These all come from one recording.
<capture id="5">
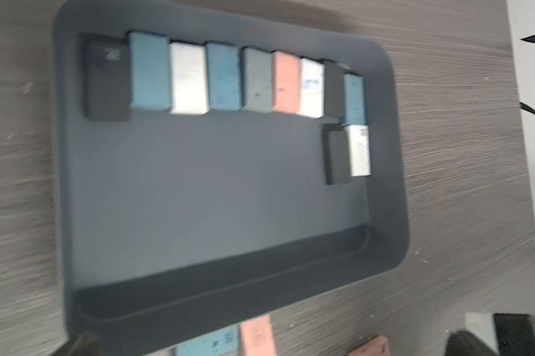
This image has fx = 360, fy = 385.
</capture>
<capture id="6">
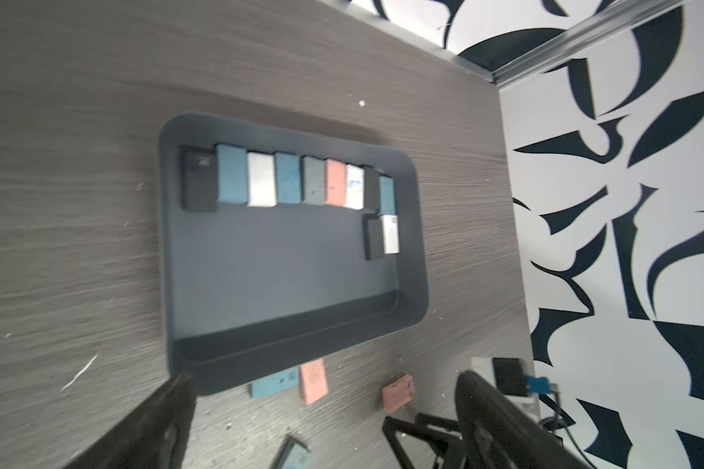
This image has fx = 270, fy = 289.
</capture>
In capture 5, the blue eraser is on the left.
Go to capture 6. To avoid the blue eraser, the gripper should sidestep right.
